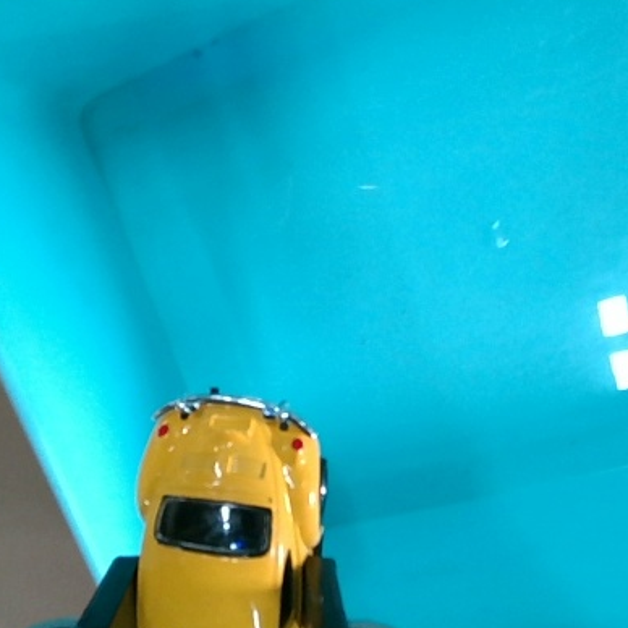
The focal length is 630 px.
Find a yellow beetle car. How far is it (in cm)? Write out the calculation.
Pixel: (233, 468)
Opposite edges: (139, 565), (301, 576)
Size in pixels = √((301 - 139)² + (576 - 565)²) = 162 px
Real size ≈ 3.7 cm
Depth = focal length × real size / size in pixels = 630 × 3.7 / 162 = 14.4 cm
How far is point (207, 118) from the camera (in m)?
0.259
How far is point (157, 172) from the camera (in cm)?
27.1
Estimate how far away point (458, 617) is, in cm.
22.0
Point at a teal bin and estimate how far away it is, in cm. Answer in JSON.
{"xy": [463, 217], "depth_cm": 25.0}
